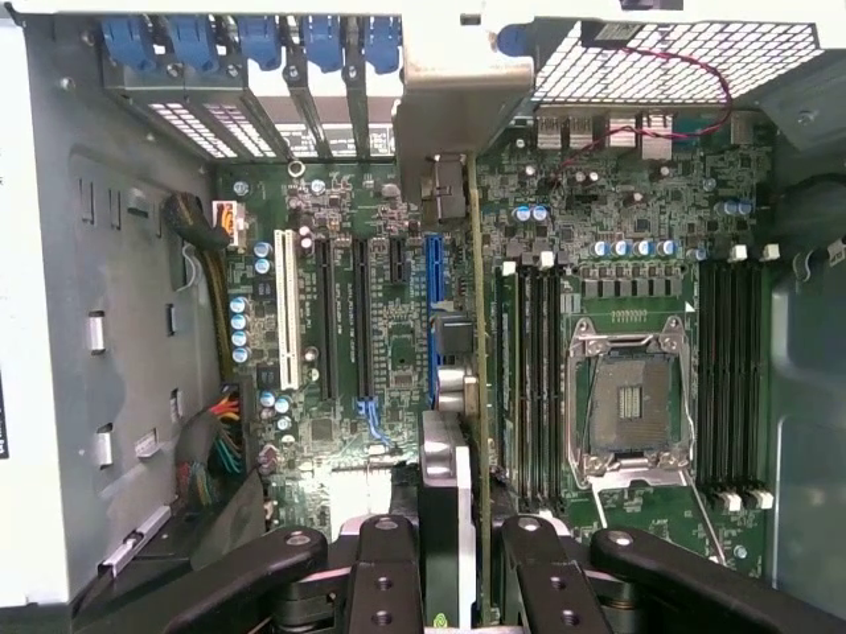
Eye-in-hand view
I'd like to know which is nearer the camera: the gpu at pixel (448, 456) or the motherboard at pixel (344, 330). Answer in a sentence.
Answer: Of the gpu at pixel (448, 456) and the motherboard at pixel (344, 330), the lower depth value goes to the gpu.
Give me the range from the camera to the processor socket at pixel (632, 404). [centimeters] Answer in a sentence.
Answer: The distance between the lens and the processor socket at pixel (632, 404) is 31.0 centimeters.
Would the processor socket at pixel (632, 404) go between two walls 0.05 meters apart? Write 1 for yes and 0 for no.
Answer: 0
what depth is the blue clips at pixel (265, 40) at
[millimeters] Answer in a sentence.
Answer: The distance from the camera to the blue clips at pixel (265, 40) is 166 millimeters.
